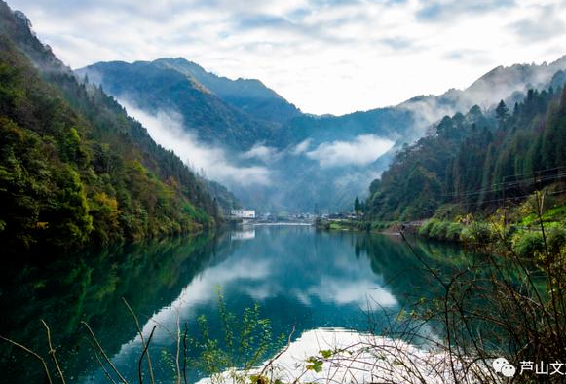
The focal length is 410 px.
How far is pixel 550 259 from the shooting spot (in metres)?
3.50

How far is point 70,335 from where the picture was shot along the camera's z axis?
43.0ft

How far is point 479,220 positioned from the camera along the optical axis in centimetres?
510

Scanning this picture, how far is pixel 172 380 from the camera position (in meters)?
9.83

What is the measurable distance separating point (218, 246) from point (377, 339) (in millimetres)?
44700

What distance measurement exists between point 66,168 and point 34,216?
7036 millimetres

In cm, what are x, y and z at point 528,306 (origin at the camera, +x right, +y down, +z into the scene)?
(185, 86, 306)

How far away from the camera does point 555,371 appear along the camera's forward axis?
9.82ft

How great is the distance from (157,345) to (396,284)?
51.9ft

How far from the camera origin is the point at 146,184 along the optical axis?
59039mm

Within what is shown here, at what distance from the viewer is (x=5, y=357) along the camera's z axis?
1079 cm

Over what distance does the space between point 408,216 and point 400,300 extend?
60.1 m

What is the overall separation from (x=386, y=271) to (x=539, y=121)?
144 feet

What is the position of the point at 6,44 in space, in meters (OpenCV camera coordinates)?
(-36.37, -19.41, 53.66)

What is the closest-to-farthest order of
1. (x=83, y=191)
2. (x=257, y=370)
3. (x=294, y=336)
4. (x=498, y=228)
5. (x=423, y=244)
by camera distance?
1. (x=498, y=228)
2. (x=257, y=370)
3. (x=294, y=336)
4. (x=83, y=191)
5. (x=423, y=244)

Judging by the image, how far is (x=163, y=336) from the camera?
43.4ft

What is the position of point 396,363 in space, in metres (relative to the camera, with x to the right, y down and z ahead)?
(1.06, 1.60, 3.82)

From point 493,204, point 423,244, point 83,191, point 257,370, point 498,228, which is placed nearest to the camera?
point 498,228

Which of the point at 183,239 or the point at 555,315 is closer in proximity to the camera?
the point at 555,315

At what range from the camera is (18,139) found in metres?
28.7

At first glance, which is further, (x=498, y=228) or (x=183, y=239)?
(x=183, y=239)

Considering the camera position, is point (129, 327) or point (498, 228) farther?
point (129, 327)

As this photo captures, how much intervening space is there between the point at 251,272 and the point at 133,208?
25.4 m
